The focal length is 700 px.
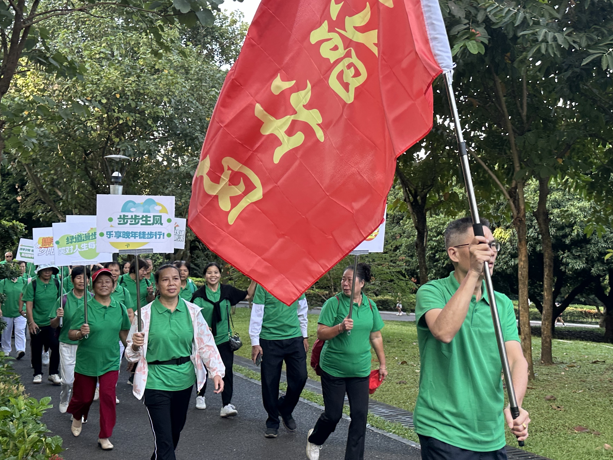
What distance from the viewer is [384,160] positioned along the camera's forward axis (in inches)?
129

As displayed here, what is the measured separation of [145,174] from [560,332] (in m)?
20.3

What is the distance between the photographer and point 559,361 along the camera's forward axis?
14.6m

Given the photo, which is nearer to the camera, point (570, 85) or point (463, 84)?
point (570, 85)

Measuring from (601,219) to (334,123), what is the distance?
11.2m

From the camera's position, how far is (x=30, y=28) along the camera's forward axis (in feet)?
21.2

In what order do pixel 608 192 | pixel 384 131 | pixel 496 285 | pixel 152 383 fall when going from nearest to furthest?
pixel 384 131
pixel 152 383
pixel 608 192
pixel 496 285

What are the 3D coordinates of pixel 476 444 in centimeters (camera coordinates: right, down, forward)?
(81, 103, 335)

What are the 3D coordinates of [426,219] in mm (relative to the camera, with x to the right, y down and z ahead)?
(3172, -268, 18506)

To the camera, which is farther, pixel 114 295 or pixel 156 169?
pixel 156 169

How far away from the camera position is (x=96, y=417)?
29.1ft

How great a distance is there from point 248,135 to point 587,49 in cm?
627

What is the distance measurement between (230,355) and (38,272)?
15.9 ft

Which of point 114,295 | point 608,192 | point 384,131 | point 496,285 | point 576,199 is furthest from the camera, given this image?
point 496,285

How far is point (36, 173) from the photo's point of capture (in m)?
23.2

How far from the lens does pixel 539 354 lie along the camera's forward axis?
1691cm

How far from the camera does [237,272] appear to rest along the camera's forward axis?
1981cm

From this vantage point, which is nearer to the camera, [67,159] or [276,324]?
[276,324]

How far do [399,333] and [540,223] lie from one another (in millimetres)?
9143

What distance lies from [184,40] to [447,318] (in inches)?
975

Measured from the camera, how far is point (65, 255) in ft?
29.8

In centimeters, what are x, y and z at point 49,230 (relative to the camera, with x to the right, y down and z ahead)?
(-392, 0, 1069)

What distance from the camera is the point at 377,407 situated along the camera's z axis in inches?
373
